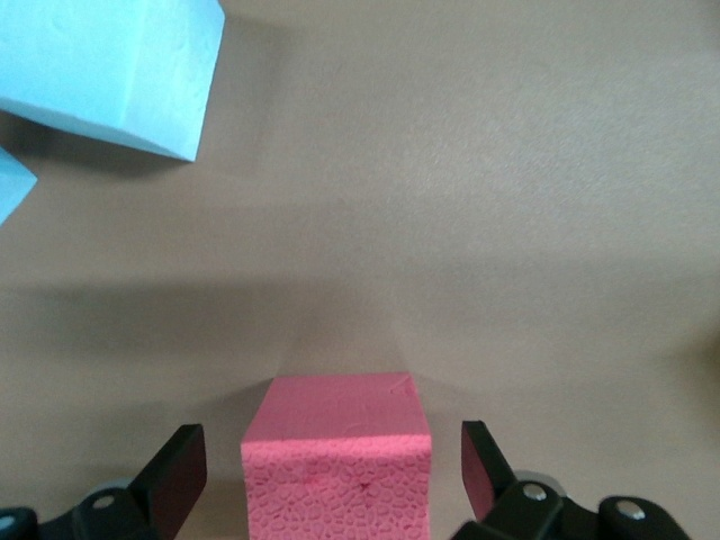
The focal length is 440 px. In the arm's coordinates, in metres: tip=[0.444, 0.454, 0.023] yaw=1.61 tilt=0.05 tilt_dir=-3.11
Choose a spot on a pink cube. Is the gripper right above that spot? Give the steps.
Pink cube: pixel (338, 462)
Spot straight below the gripper: (333, 430)
Error right in the image ≈ 0.003 m
Error up in the image ≈ 0.005 m, after correcting for the viewing angle (in raw pixels, the point is below the landing spot)
Image right, in the arm's axes = (cos(yaw), sin(yaw)) = (cos(1.61), sin(1.61)) = (-0.039, 0.999)
Image up, in the arm's axes = (-sin(yaw), cos(yaw)) = (-0.999, -0.039)
Move = error right * image right + error up * image up = 0.003 * (-0.039, 0.999) + 0.005 * (-0.999, -0.039) = (-0.005, 0.003) m
Goal = tip + move = (0.444, 0.454) + (-0.005, 0.003) = (0.439, 0.457) m
Length of the move = sqrt((-0.005)^2 + 0.003^2) = 0.006 m
Lined up (within 0.02 m)? 0.006 < 0.02, so yes
